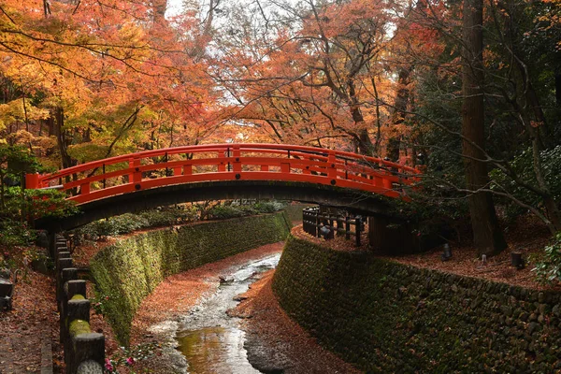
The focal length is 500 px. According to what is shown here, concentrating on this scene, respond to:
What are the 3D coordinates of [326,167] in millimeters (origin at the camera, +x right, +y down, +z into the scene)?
(1198, -496, 12945)

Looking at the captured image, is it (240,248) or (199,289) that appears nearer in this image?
(199,289)

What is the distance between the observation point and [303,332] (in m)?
13.9

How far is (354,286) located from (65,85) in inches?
352

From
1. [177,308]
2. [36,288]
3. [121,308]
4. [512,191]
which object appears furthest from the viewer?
[177,308]

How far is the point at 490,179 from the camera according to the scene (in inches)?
420

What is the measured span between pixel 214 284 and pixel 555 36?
15731 millimetres

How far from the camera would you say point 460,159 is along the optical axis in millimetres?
12445

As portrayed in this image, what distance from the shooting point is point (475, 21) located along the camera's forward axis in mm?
10172

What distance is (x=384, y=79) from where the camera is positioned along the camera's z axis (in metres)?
16.0

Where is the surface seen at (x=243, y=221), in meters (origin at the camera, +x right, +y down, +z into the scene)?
(-2.30, 2.13, 31.14)

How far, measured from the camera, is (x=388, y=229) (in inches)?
520

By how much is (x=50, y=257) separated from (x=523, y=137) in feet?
38.1

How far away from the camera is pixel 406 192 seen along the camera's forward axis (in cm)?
1184

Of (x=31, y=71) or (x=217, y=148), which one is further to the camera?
(x=217, y=148)

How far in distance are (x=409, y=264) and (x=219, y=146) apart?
5.53 metres

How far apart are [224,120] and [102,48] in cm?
671

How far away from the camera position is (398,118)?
46.7 feet

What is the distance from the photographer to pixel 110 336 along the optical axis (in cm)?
805

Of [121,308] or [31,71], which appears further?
[121,308]

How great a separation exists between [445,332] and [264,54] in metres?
10.3

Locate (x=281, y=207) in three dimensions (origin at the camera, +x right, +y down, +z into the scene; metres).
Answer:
(0.11, 1.62, 40.41)

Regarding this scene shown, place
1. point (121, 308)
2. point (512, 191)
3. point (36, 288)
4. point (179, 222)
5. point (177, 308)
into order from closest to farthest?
point (36, 288)
point (512, 191)
point (121, 308)
point (177, 308)
point (179, 222)
